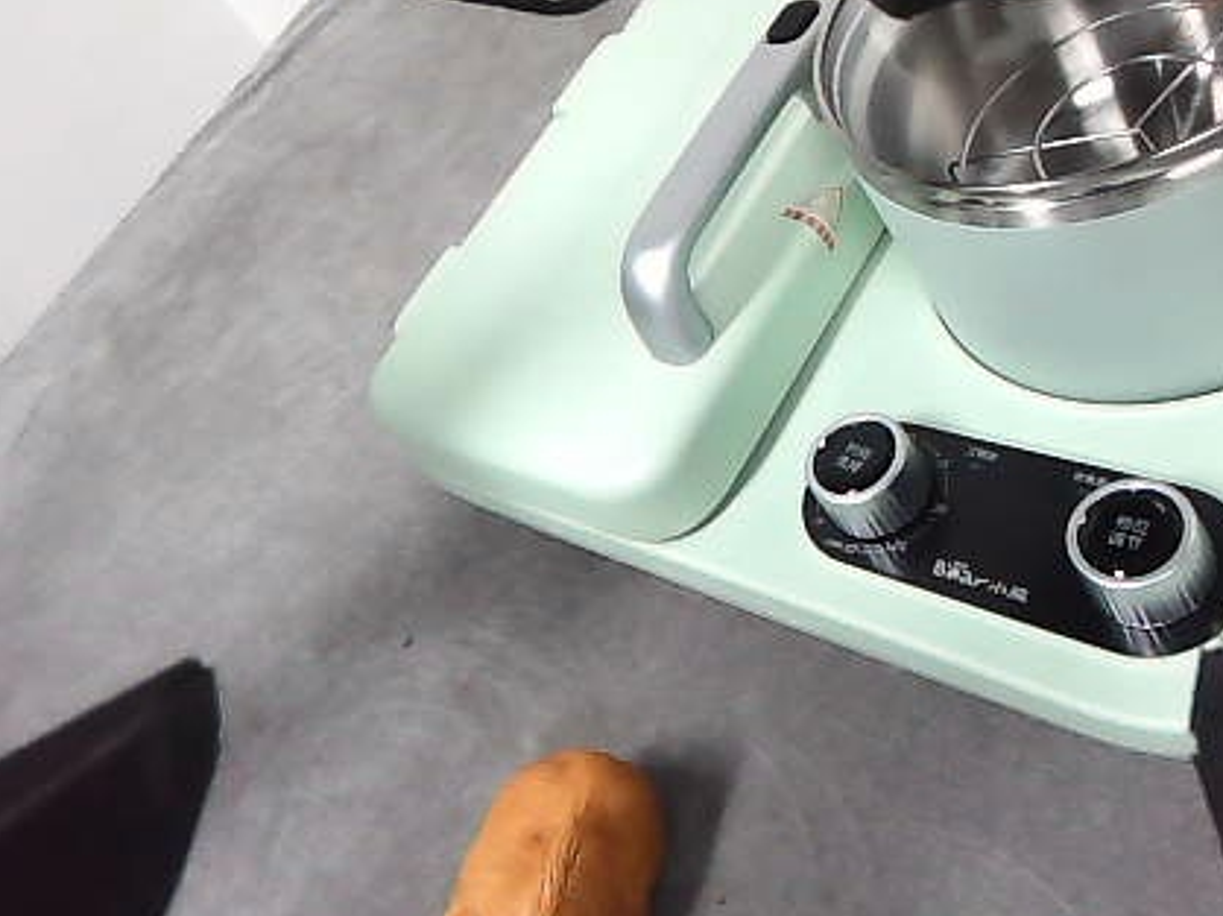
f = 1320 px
To fit around the knob near (870, 475), the fingers should spread 3.3 cm.
